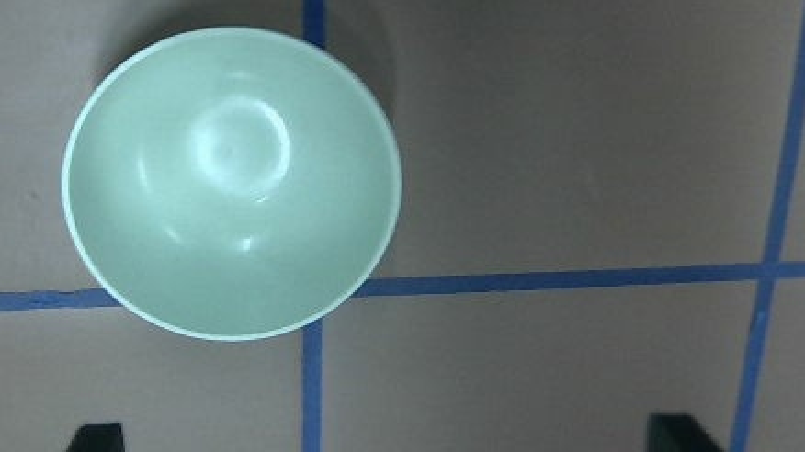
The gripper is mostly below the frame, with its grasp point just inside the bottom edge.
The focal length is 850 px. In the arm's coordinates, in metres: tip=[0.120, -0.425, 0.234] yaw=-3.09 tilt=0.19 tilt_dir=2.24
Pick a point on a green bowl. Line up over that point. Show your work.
Green bowl: at (232, 179)
Where the gripper would land: (286, 124)
Gap right in the image ≈ -0.025 m
Gap up in the image ≈ -0.026 m
Image right, in the arm's axes = (cos(yaw), sin(yaw)) = (cos(-3.09), sin(-3.09)) = (-0.999, -0.052)
Image up, in the arm's axes = (-sin(yaw), cos(yaw)) = (0.052, -0.999)
Move = gap right × image right + gap up × image up = -0.025 × (-0.999, -0.052) + (-0.026) × (0.052, -0.999) = (0.024, 0.027) m
Goal = tip + move = (0.120, -0.425) + (0.024, 0.027) = (0.144, -0.398) m
Distance to move = √(0.024² + 0.027²) = 0.036 m
Lined up to begin with (within 0.02 m)? 0.036 ≥ 0.02, so no
